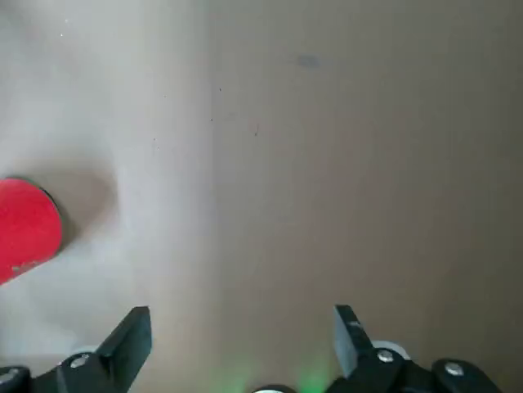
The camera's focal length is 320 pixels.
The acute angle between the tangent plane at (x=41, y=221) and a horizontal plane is 90°.
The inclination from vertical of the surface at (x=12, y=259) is 2°.
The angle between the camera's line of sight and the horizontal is 78°.
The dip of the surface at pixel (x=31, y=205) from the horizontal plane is 89°.
